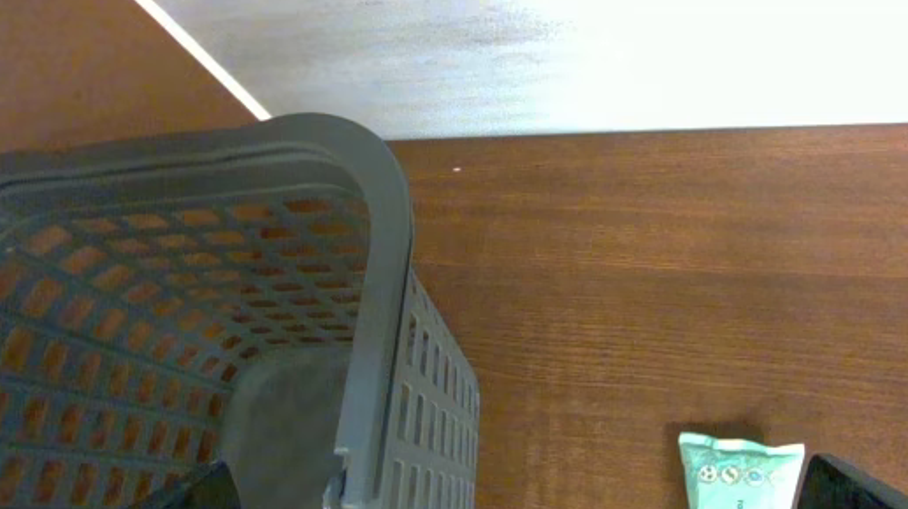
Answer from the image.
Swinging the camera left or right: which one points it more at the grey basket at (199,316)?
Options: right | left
left

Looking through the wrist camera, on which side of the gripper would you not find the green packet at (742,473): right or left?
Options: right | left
left

